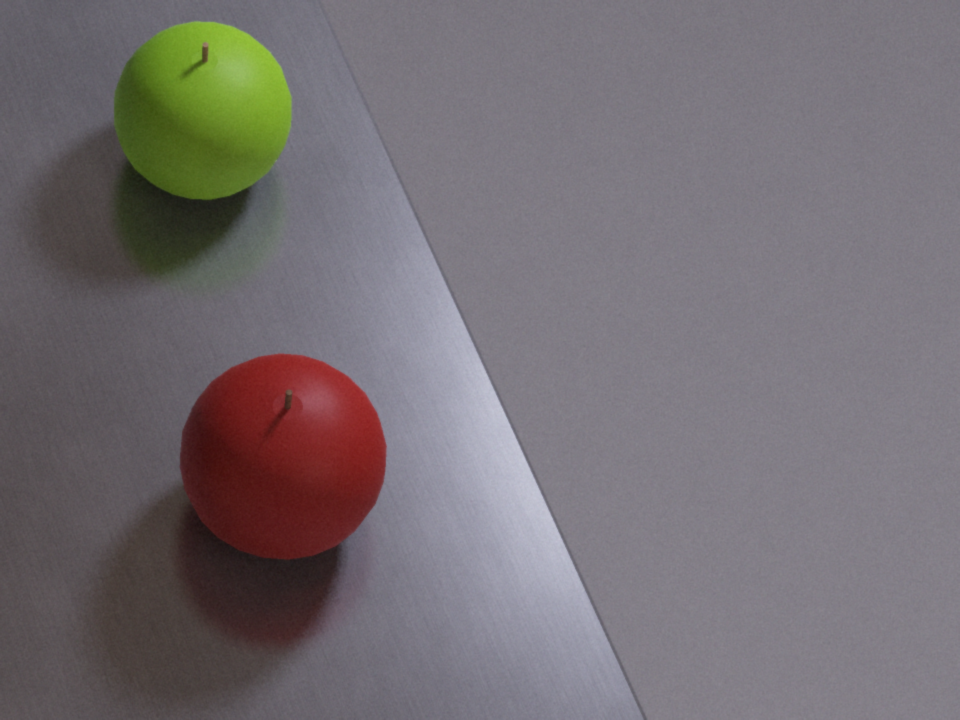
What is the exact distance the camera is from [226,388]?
121.4cm

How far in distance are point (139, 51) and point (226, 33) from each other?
0.119 ft

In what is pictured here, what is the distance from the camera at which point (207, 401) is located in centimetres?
121.7

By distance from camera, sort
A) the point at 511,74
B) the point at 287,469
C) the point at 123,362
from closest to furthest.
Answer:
the point at 287,469 < the point at 123,362 < the point at 511,74

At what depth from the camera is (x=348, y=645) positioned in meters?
1.235

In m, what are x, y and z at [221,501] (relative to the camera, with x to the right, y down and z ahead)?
(-0.097, 0.053, 1.205)

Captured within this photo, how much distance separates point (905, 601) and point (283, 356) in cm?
104.8

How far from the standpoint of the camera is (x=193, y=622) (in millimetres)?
1234

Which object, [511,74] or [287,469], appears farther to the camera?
[511,74]

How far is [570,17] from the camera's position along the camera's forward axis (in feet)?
8.014

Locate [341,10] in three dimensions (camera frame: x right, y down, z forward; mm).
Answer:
(-104, -263, 2425)

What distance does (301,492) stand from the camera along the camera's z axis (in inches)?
47.20

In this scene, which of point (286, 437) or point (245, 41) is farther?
point (245, 41)

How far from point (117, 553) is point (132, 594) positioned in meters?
0.019

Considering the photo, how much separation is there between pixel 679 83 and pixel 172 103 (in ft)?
3.829

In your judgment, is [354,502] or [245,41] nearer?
[354,502]

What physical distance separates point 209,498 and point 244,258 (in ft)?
0.491

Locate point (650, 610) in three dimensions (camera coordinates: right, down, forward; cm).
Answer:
(11.5, 16.9, 217.4)

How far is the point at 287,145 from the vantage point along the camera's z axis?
1.359m

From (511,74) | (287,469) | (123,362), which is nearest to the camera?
(287,469)

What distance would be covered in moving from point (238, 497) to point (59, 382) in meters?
0.122

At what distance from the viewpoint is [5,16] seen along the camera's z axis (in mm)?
1382

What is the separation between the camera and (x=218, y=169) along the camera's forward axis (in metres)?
1.299
